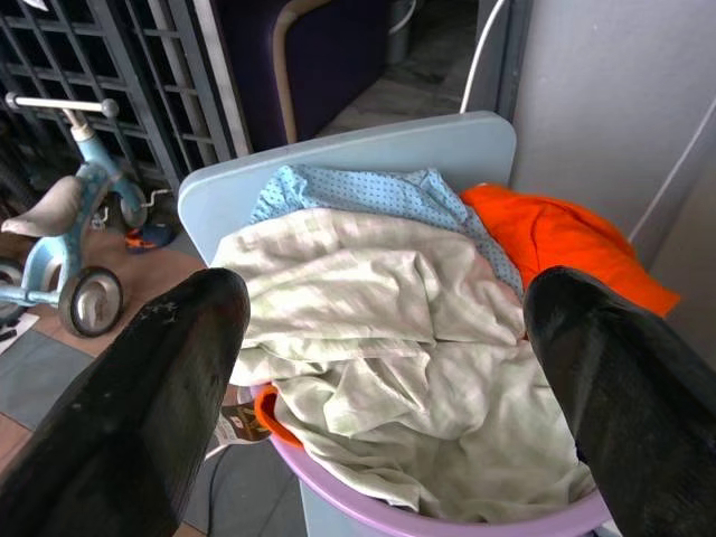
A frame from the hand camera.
estimated depth of the spot at (493, 331): 0.382 meters
camera range to the pale blue dotted cloth at pixel (369, 191): 0.454 meters
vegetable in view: No
